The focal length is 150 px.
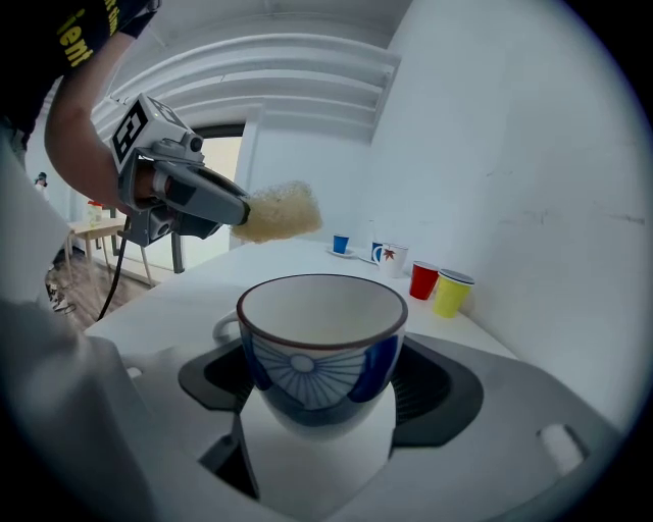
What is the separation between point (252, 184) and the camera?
1129 mm

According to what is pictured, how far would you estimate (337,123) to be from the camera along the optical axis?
1.049m

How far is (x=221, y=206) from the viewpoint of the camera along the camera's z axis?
4.49 inches

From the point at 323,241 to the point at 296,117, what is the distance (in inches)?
43.09

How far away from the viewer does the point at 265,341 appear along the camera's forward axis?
55 mm

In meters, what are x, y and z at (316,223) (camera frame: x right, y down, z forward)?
(-0.008, -0.029, 0.135)

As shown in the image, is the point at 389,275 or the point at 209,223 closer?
the point at 209,223

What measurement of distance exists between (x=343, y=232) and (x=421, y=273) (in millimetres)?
974

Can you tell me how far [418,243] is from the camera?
470mm

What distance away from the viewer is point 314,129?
1.054 metres

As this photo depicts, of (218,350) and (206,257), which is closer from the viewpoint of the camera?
(218,350)

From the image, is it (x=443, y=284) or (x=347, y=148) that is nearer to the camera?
(x=443, y=284)

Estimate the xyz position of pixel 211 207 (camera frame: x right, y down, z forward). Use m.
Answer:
(-0.098, -0.041, 0.111)

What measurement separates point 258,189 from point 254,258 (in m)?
0.950

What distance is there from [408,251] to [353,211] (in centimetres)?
77.8

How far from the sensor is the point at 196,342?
124 mm

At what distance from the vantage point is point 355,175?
1152 mm

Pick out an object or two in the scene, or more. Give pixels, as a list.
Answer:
- cup (320, 343)
